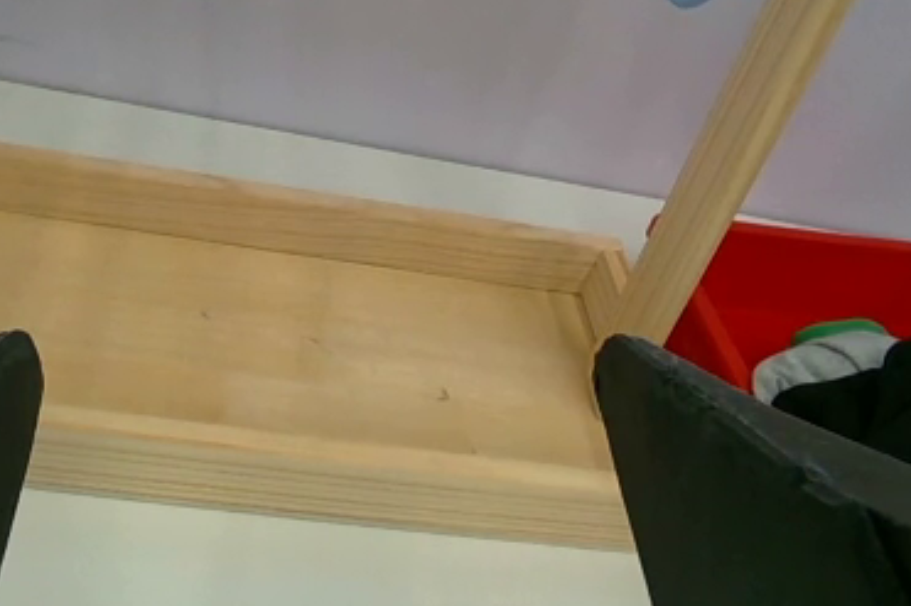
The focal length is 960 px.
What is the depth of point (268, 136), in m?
0.813
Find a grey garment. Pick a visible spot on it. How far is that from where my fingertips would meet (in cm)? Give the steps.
Where the fingertips would meet: at (325, 361), depth ≈ 14.9 cm
Grey garment: at (833, 356), depth ≈ 55.0 cm
Ahead = object depth - fingertip depth = 55.0 - 14.9 = 40.1 cm
Right of the fingertips ≈ 28.9 cm
Down from the fingertips ≈ 5.0 cm
Total distance = √(ahead² + right² + down²) = √(40.1² + 28.9² + 5.0²) = 49.7 cm
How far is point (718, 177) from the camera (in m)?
0.526
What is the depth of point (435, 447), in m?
0.576
